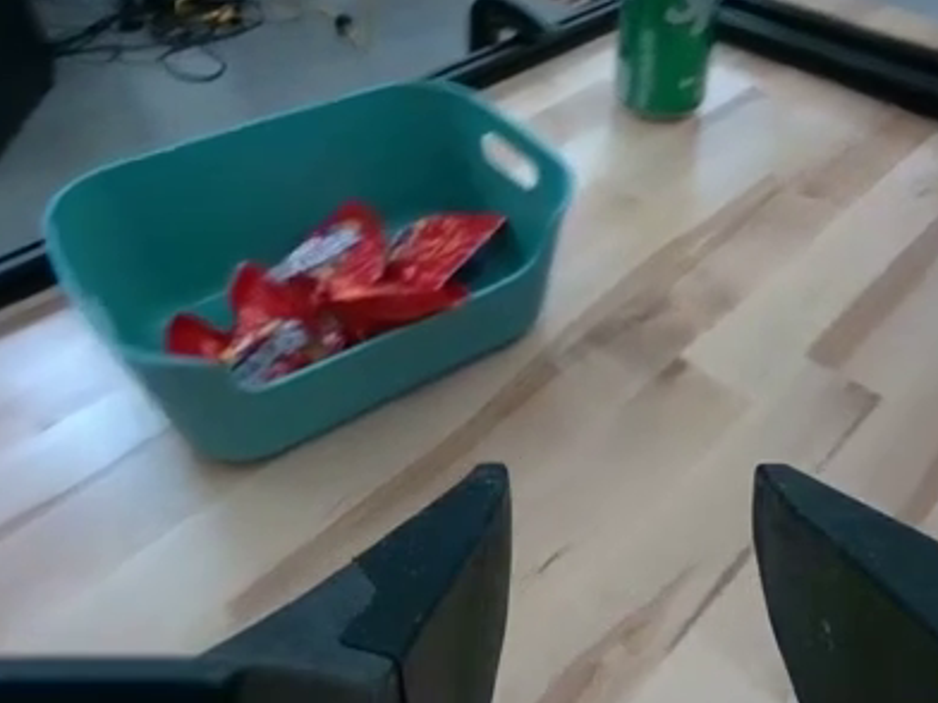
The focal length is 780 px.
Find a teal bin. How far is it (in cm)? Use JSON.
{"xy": [309, 259], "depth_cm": 38.1}
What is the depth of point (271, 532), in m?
0.31
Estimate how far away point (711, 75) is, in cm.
59.4
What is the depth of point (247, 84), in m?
2.40
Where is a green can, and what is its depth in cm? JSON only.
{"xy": [673, 15], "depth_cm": 48.7}
